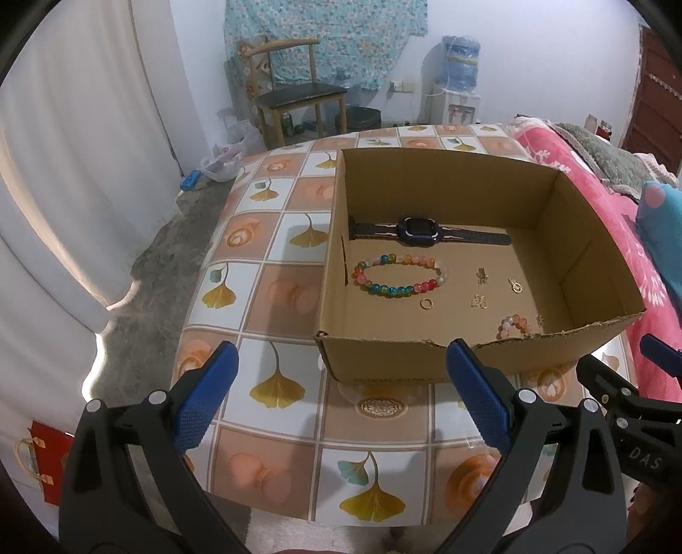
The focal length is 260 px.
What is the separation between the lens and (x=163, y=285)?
35.48 inches

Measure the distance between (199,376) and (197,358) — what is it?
0.203 m

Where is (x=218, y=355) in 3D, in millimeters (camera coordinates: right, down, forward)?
(-51, 33, 93)

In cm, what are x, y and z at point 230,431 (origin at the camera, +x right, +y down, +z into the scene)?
(-10.6, 14.9, 19.6)

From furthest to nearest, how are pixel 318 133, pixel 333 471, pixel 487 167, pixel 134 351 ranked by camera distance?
pixel 318 133 > pixel 134 351 > pixel 487 167 > pixel 333 471

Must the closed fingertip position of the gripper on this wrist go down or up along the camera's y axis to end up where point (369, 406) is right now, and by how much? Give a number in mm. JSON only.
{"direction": "down", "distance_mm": 84}

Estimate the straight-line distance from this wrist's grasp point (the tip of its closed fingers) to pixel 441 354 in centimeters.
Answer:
6.3

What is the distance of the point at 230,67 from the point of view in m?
1.214

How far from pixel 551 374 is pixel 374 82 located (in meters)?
1.794

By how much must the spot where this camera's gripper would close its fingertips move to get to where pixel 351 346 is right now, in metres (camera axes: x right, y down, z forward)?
(0.004, 0.007, 0.012)

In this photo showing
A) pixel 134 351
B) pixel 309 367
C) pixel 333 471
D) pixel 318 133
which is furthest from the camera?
pixel 318 133

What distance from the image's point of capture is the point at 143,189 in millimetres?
997

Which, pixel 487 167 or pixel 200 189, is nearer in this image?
pixel 487 167

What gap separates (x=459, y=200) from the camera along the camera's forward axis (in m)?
0.303

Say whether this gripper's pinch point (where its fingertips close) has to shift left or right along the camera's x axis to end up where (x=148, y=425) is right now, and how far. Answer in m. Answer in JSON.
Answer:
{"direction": "left", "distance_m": 0.055}

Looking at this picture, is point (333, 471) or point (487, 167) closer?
point (333, 471)

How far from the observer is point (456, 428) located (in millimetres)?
187

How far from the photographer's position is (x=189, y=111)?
1.053m

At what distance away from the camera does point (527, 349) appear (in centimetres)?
14.2

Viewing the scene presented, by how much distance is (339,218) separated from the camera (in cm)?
21.9

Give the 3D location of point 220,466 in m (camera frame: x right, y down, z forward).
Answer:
(-0.114, 0.180, 0.172)

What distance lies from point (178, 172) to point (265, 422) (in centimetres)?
160.9

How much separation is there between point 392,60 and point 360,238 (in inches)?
65.04

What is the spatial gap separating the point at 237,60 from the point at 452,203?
1.741m

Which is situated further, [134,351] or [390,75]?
[390,75]

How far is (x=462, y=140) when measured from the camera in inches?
19.65

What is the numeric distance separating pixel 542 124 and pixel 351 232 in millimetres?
706
